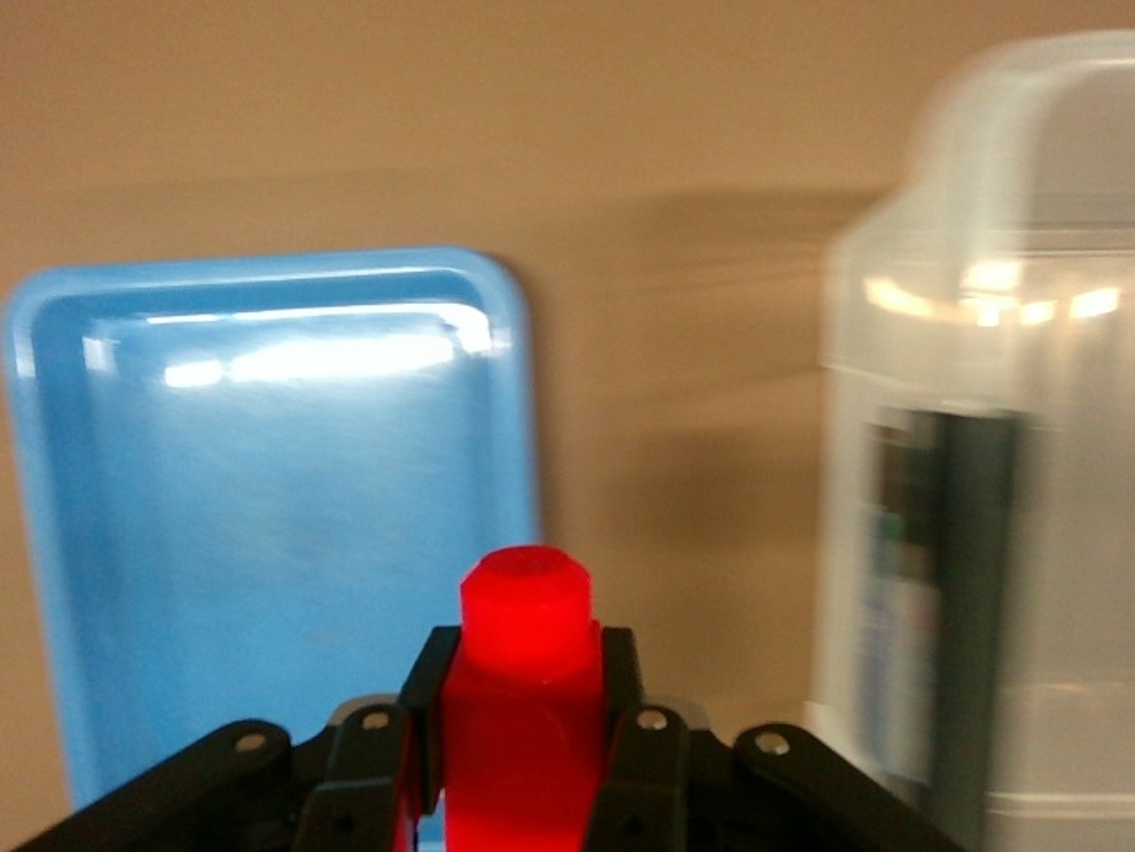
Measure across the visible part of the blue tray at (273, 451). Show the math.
Real size ≈ 26.8 cm
Edge pixels: (33, 542), (532, 473)
Size in pixels = √((532 − 33)² + (542 − 473)²) = 504 px
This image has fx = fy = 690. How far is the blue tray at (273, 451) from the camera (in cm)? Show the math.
Depth = focal length × real size ÷ size in pixels = 690 × 26.8 ÷ 504 = 36.7 cm
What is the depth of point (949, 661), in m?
0.20
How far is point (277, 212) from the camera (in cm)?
35.9
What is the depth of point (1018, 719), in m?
0.39
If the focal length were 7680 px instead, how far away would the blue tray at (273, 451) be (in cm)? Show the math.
Depth = focal length × real size ÷ size in pixels = 7680 × 26.8 ÷ 504 = 408.4 cm
